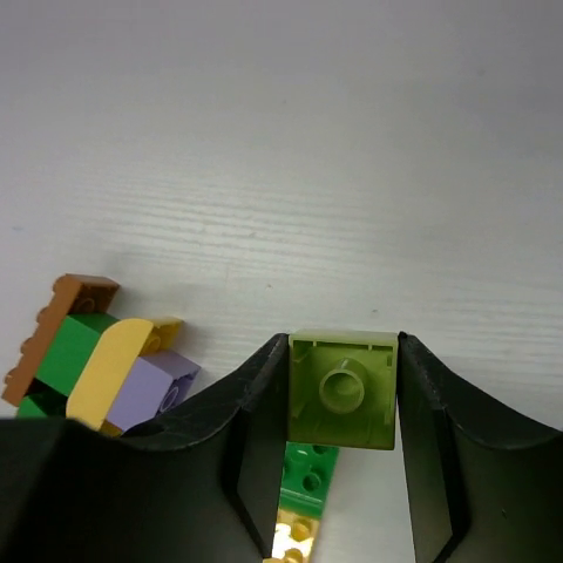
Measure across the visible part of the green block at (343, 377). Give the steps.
Physical size ≈ 3.2 cm
Opposite edges: (342, 444), (344, 332)
Apparent size = √((344 - 342)² + (444 - 332)²) = 112 px
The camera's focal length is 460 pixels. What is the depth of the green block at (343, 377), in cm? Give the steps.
Distance from the camera = focal length · physical size / apparent size = 460 · 3.2 / 112 = 13.1 cm
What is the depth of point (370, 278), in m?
0.23
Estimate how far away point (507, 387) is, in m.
0.22
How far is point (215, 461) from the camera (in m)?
0.06
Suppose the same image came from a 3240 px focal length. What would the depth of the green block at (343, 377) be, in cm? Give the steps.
Distance from the camera = focal length · physical size / apparent size = 3240 · 3.2 / 112 = 92.6 cm
